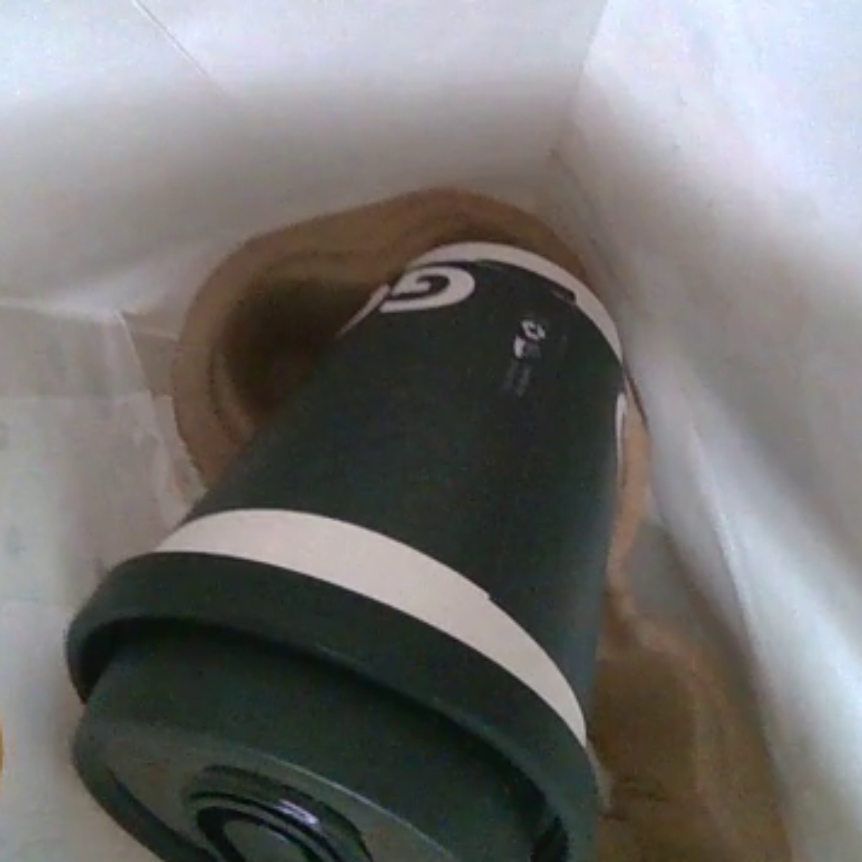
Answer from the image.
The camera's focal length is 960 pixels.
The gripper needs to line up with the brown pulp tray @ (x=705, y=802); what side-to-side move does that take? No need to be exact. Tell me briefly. Probably 7 cm right.
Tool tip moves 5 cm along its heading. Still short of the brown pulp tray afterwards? yes
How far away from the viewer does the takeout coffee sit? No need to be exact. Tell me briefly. Approximately 13 cm.
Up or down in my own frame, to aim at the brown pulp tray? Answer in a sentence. The gripper should go down.
